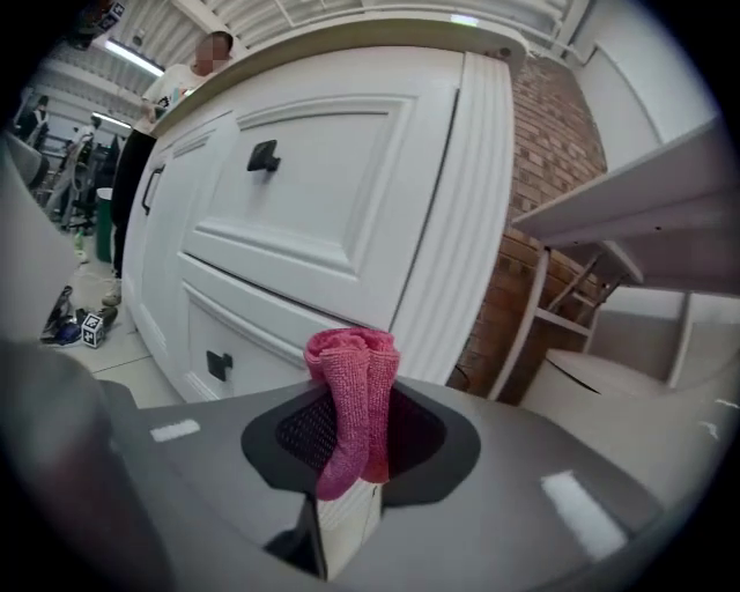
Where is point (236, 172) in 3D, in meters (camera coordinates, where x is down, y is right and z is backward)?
(-0.137, -0.151, -0.147)

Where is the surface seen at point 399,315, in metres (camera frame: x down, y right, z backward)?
(0.015, 0.021, -0.119)

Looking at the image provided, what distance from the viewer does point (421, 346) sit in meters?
0.117

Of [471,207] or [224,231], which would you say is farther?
[224,231]

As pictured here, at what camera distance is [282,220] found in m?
0.138

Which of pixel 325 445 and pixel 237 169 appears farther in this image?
pixel 237 169

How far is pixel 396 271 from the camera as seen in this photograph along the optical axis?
11.8 cm

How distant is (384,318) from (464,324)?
0.181 ft

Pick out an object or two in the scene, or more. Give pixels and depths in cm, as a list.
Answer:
- cloth (354, 398): 7.9 cm

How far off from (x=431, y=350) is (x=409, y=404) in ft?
0.167

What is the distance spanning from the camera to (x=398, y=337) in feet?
0.395

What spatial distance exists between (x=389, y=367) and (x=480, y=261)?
0.089 metres

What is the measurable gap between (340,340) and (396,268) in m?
0.060

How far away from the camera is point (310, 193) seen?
0.130 metres

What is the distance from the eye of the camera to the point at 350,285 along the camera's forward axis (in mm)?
126

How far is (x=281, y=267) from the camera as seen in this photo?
13.8 cm

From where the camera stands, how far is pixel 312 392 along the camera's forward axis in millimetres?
77

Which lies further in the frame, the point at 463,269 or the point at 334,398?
the point at 463,269
